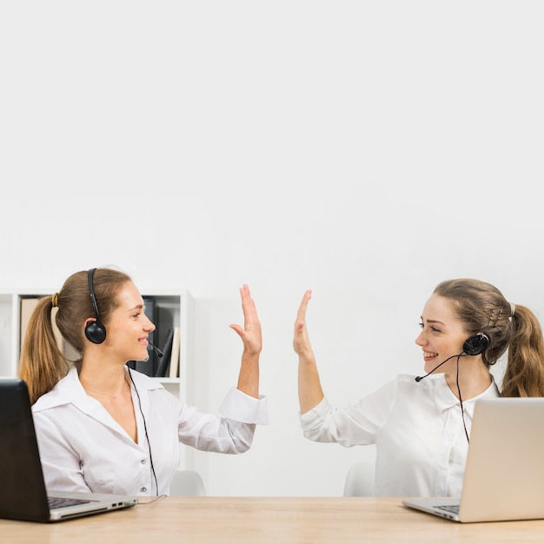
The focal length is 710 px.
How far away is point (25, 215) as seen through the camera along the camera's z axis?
3.95 metres

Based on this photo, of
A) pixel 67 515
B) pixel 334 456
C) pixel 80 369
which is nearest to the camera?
pixel 67 515

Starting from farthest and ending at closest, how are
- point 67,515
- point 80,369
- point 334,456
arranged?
point 334,456
point 80,369
point 67,515

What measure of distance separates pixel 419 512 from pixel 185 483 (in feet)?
4.07

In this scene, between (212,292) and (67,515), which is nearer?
(67,515)

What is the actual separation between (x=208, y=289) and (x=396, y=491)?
1.81 meters

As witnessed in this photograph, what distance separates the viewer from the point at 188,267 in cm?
386

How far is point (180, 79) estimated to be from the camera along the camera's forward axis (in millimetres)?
3936

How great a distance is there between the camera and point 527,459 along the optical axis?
1.49 meters

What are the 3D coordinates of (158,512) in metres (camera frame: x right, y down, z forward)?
(-0.25, 0.53, 1.56)

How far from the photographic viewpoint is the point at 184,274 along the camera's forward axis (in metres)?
3.86

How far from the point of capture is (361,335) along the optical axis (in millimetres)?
3781

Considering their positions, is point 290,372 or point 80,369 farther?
point 290,372

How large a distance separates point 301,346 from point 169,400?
1.60ft

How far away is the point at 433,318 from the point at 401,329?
1.38m

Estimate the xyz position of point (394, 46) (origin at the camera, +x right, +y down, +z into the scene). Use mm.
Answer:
(673, -1235, 3896)

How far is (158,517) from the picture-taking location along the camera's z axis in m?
1.51

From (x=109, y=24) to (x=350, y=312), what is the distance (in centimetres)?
208

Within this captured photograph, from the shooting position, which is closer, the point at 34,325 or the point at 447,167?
the point at 34,325

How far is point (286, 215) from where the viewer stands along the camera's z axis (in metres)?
3.87

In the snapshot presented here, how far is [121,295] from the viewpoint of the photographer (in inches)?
88.7

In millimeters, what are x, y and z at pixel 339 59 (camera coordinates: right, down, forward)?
(370, -1166, 3904)

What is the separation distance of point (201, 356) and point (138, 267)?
23.3 inches
